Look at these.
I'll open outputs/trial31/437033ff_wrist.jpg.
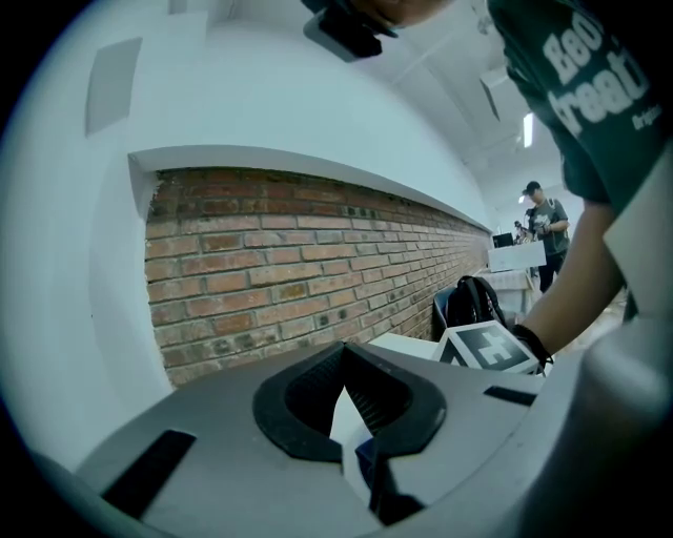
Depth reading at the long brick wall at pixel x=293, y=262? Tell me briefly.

53.0cm or so.

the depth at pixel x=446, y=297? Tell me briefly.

Pixel x=446, y=297 sits about 98.9cm away.

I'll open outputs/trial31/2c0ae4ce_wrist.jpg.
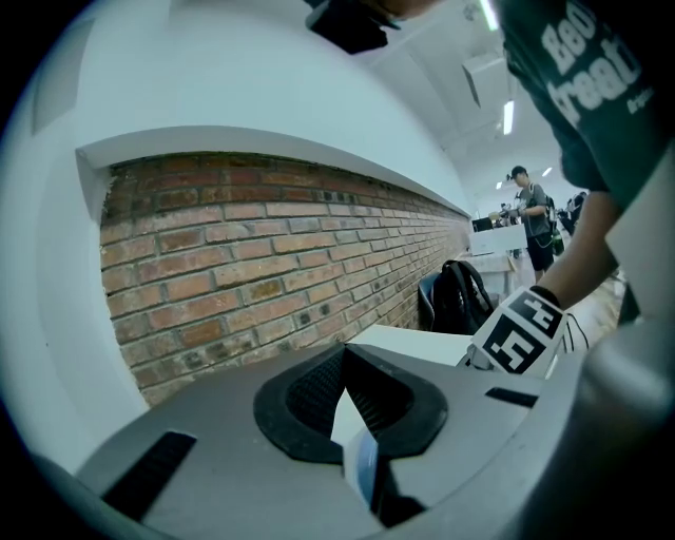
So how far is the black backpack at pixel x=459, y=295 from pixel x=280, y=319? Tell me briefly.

It comes to 95.9cm.

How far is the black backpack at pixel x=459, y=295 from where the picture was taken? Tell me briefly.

That's 81.3cm.

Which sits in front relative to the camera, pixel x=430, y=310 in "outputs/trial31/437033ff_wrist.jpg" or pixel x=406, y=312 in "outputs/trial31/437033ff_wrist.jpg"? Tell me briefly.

Pixel x=406, y=312 in "outputs/trial31/437033ff_wrist.jpg" is nearer.

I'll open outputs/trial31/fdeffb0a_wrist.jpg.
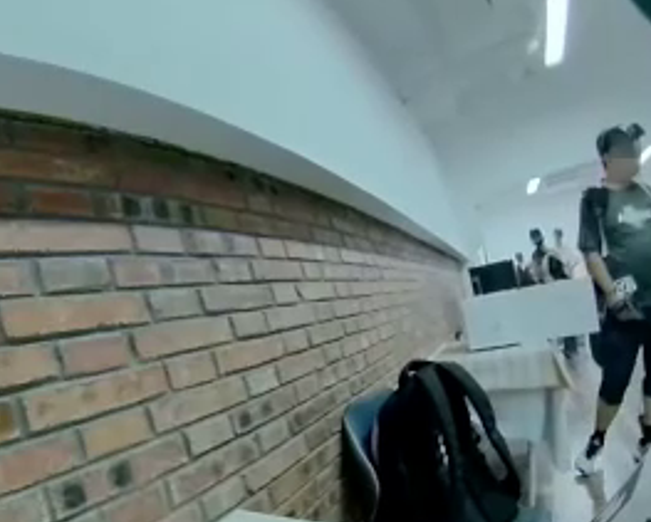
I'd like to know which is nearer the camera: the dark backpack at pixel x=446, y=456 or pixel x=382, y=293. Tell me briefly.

Closer: the dark backpack at pixel x=446, y=456

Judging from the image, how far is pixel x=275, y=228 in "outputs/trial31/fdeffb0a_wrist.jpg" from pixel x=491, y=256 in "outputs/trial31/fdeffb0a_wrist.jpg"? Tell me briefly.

approx 480.7cm

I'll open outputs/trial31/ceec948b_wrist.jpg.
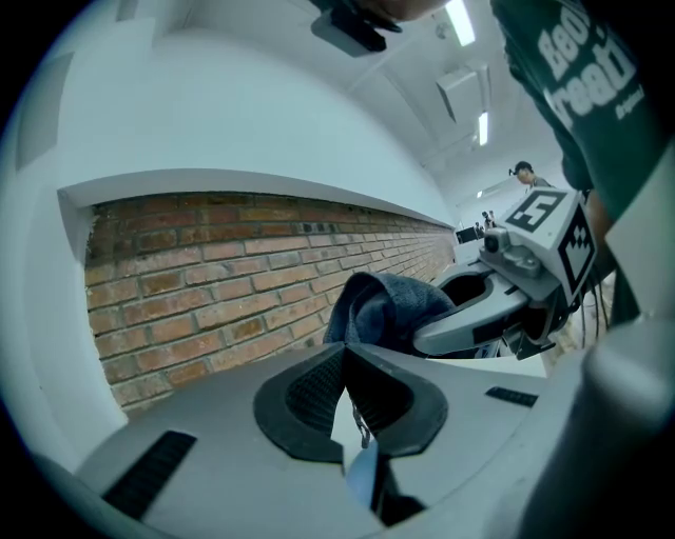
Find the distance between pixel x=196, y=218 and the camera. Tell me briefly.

37.3cm, roughly.

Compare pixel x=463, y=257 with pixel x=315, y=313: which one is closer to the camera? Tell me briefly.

Pixel x=315, y=313 is closer to the camera.

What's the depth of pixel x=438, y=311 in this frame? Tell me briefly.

12.3cm, roughly.

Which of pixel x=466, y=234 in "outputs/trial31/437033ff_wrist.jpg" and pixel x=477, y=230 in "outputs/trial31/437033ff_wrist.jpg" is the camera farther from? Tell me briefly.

The farther one is pixel x=477, y=230 in "outputs/trial31/437033ff_wrist.jpg".

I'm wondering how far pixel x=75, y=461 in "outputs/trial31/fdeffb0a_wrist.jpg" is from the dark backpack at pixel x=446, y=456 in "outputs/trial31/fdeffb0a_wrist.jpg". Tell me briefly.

Close to 87.5cm.

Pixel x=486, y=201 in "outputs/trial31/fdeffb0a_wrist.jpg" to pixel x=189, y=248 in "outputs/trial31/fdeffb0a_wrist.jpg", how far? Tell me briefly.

They're about 521.3cm apart.

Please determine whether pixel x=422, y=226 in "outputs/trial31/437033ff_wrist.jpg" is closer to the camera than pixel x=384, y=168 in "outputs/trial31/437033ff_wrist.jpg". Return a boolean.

False

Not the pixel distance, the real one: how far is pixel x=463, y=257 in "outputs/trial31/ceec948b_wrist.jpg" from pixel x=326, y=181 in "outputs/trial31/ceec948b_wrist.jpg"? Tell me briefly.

Looks like 195.5cm.

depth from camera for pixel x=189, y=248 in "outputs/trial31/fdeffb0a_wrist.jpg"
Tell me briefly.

70.9cm from the camera.

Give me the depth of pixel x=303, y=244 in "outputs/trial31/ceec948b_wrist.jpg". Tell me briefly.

Roughly 61.9cm.

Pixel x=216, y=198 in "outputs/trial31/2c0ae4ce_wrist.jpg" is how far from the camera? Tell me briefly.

36.9cm, roughly.

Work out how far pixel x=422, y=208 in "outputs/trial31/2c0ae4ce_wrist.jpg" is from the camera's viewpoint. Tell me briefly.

It's roughly 132.3cm from the lens.

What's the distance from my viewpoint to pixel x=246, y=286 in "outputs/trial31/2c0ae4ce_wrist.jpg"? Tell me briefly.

Around 40.1cm.

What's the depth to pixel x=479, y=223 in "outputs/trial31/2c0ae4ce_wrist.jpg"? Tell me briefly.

It's about 284.7cm away.

